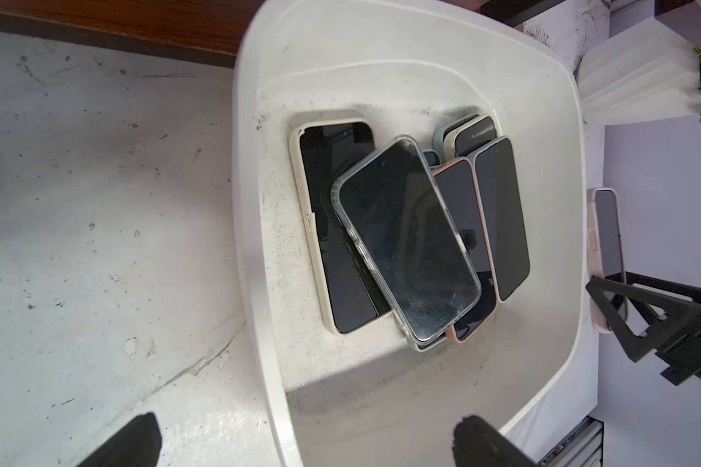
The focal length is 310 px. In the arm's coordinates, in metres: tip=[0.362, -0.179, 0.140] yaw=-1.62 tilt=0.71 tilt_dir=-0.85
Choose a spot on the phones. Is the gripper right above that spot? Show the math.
Phones: at (402, 236)
Going straight down, the gripper lands at: (262, 388)
Error right in the picture ≈ 0.138 m
Error up in the picture ≈ 0.068 m
Picture right, in the arm's axes = (cos(yaw), sin(yaw)) = (cos(-1.62), sin(-1.62)) = (-0.049, -0.999)
Picture up, in the arm's axes = (-sin(yaw), cos(yaw)) = (0.999, -0.049)
Move = error right × picture right + error up × picture up = 0.138 × (-0.049, -0.999) + 0.068 × (0.999, -0.049) = (0.061, -0.141) m
Target = tip + move = (0.362, -0.179) + (0.061, -0.141) = (0.423, -0.320) m
Length of the move = √(0.061² + (-0.141)²) = 0.154 m
Lined up (within 0.02 m)? 0.154 ≥ 0.02, so no
